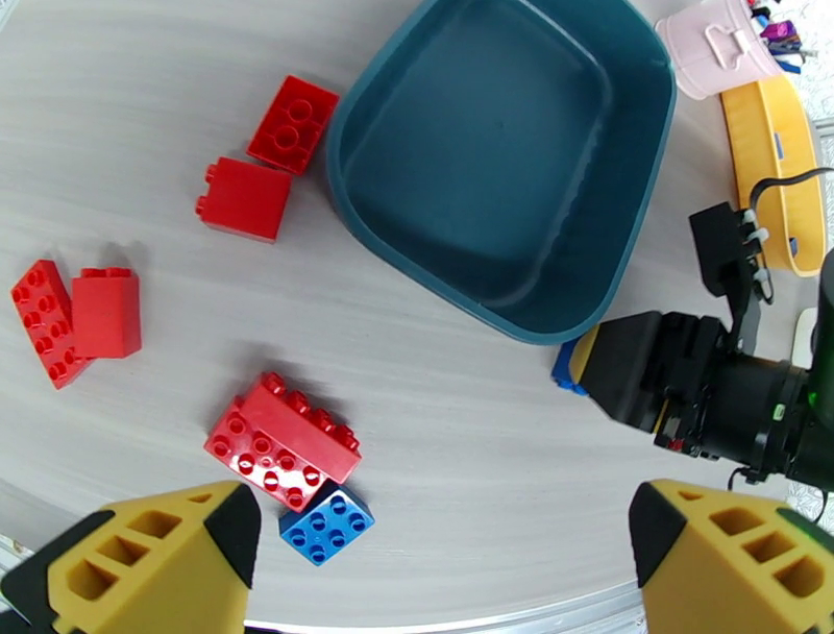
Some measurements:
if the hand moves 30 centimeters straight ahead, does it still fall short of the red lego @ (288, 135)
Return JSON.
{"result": false}
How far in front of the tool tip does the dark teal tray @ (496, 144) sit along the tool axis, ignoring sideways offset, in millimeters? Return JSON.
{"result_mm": 221}
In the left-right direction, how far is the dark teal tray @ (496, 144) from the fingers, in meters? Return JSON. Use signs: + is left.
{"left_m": -0.041}
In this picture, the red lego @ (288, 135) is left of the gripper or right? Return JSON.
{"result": "left"}
